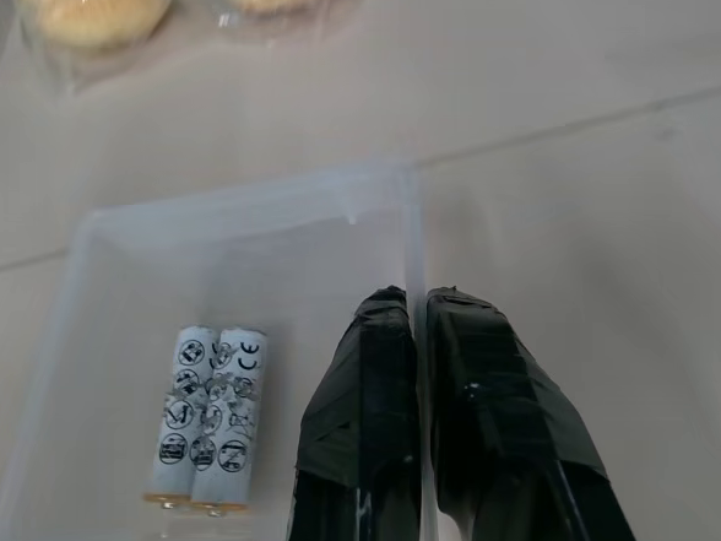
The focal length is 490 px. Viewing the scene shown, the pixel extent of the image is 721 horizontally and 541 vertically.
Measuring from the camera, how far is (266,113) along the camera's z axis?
23.0 centimetres

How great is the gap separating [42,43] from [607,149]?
31.8 centimetres

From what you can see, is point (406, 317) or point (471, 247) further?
point (471, 247)

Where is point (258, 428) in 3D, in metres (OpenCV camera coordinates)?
(-0.033, 0.050, 0.155)

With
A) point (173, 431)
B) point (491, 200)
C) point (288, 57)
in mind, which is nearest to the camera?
point (173, 431)

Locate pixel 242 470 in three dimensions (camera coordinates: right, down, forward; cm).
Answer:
(-3.3, 5.6, 13.7)

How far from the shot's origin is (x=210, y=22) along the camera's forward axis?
0.264 meters

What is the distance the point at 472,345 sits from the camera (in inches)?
2.76

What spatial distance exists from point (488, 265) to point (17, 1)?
0.266m

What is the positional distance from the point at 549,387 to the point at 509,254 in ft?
0.353

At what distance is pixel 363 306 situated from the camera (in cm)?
8.4

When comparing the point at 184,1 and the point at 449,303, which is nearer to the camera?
the point at 449,303

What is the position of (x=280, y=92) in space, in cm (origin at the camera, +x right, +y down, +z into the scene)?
(-4.0, -8.8, 23.6)

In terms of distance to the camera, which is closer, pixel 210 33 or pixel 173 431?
pixel 173 431

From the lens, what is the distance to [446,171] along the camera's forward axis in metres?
0.191

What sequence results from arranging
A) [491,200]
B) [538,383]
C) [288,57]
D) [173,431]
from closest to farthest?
[538,383] < [173,431] < [491,200] < [288,57]

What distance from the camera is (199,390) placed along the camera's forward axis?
146mm

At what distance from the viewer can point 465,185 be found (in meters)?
0.186

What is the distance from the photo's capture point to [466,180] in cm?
18.7

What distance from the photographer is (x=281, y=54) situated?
249 mm

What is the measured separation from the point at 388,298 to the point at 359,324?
1.2 cm

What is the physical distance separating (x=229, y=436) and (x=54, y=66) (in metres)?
0.256

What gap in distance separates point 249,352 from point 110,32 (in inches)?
7.56
